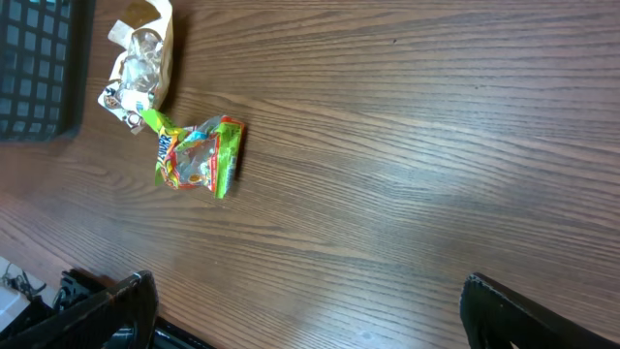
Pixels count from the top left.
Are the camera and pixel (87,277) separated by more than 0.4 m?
Yes.
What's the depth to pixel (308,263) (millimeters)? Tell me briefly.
Pixel (308,263) appears at a camera distance of 401 mm.
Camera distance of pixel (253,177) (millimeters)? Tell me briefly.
Seen from the camera, pixel (253,177) lies at a depth of 437 mm.
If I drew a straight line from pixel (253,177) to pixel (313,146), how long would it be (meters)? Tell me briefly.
Taking depth into account, pixel (253,177) and pixel (313,146) are 0.099 m apart.
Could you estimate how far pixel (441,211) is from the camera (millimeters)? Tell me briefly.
In camera coordinates, pixel (441,211) has a depth of 339 mm.
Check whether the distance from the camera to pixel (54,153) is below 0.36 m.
No.
